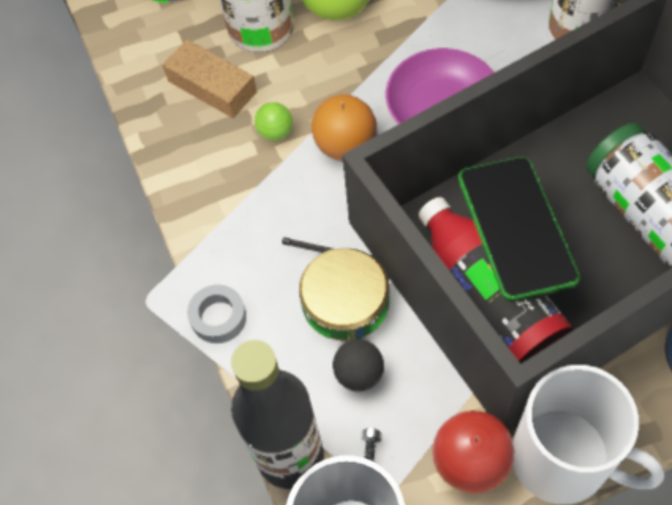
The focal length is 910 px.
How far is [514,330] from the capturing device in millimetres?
783

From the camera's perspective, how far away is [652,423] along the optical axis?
803 millimetres

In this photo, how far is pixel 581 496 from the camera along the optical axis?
752 mm

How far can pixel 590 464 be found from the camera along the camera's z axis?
78.5cm

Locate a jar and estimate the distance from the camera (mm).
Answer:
[656,193], 833 mm

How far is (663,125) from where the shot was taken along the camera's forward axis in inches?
37.37

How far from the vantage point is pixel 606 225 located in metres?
0.897

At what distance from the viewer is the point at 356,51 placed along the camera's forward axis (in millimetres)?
1023

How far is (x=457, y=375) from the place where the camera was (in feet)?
2.740
